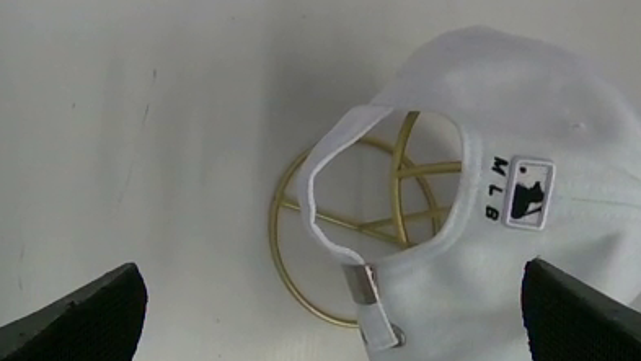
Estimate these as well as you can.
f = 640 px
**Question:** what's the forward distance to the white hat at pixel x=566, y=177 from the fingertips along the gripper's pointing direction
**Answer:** 86mm

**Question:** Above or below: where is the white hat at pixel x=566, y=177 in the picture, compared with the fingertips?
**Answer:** Above

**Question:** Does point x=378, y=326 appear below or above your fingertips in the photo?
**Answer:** Below

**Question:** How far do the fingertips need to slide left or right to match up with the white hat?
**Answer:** Right 95mm

